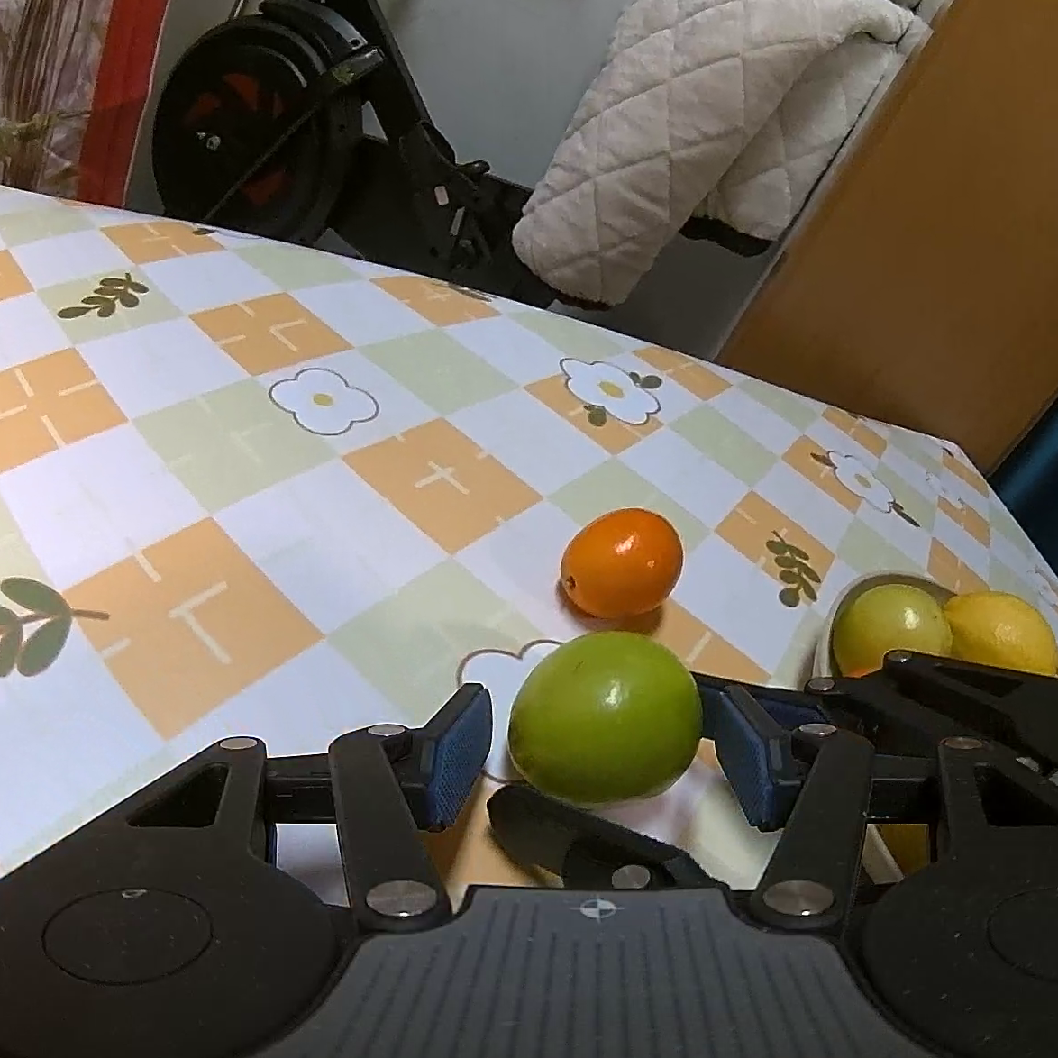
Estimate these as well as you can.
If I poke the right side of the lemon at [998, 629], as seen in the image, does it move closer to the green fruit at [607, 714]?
yes
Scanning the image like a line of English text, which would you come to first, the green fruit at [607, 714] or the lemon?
the green fruit
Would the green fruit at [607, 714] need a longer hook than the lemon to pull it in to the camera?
no
